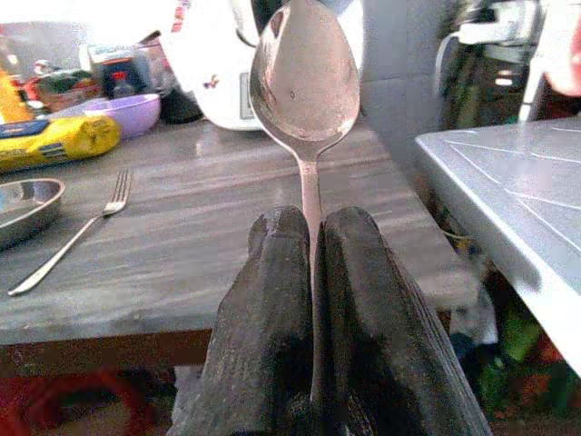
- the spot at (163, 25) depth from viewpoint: 779 millimetres
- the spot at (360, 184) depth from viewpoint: 386 millimetres
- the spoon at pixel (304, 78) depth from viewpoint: 134 millimetres
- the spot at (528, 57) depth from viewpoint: 513 millimetres
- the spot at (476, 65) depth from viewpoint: 649 millimetres
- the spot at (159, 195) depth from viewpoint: 427 millimetres
